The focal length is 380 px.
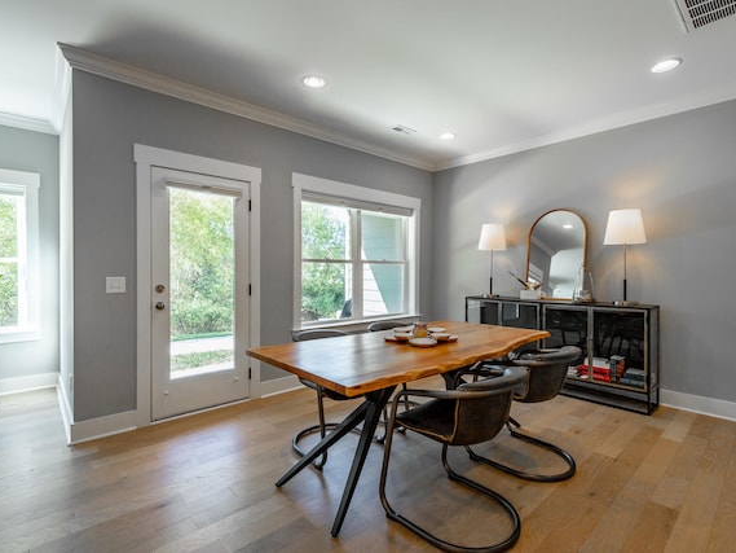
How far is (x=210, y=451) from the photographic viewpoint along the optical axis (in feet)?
8.24

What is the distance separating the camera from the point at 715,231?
3219 millimetres

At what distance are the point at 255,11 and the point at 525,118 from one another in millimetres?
2670

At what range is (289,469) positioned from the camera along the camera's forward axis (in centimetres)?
229

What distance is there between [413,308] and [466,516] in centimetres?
332

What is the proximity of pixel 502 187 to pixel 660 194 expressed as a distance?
1556 mm

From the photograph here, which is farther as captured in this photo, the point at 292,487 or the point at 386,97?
the point at 386,97

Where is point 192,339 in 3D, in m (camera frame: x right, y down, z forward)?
(-1.46, 0.53, 3.18)

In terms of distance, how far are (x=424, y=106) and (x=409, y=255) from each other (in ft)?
6.68

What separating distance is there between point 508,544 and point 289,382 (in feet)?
8.31

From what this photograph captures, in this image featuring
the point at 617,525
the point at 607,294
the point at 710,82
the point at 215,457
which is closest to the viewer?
the point at 617,525

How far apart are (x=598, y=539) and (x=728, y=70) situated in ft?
11.0

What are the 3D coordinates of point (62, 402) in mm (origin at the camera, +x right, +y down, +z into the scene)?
(-2616, 1074, 3262)

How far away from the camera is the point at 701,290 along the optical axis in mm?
3283

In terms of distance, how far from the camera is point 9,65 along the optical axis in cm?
273

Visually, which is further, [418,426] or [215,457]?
[215,457]

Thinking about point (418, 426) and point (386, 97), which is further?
point (386, 97)

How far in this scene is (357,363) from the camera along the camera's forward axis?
6.32ft

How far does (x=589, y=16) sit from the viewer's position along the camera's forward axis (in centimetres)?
224

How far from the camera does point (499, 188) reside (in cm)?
463

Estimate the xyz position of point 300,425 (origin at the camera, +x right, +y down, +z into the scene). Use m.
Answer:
(-0.51, 1.13, 2.91)

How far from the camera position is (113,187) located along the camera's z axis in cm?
277

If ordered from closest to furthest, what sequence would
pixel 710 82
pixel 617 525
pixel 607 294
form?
1. pixel 617 525
2. pixel 710 82
3. pixel 607 294
